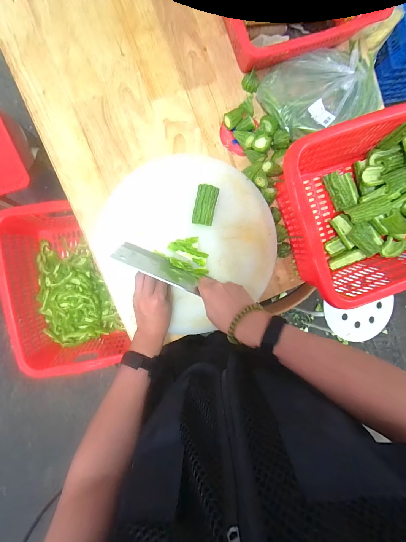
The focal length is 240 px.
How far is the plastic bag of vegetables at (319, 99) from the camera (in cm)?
54.2
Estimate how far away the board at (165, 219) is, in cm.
51.8
